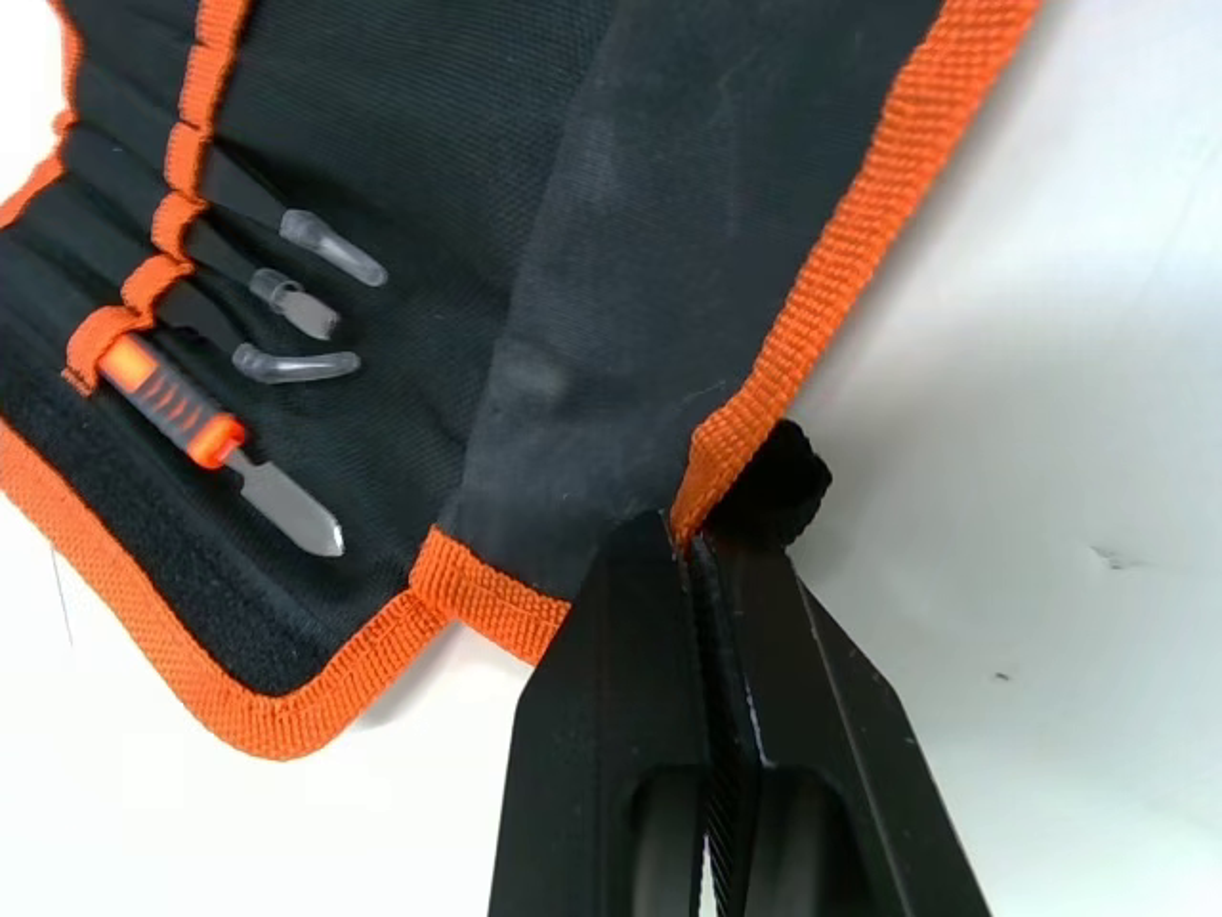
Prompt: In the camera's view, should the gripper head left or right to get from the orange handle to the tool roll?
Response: Right.

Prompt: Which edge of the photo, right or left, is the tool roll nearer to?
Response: Left.

